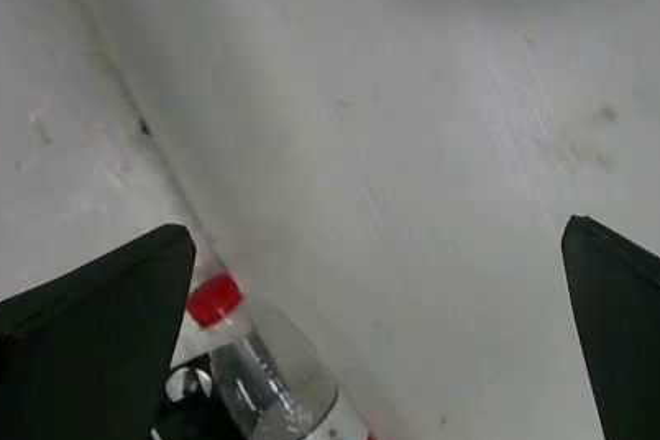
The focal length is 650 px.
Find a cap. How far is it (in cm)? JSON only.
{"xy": [215, 299], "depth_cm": 37.9}
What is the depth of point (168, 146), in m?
0.397
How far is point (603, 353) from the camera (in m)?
0.122
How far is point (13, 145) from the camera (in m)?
0.387
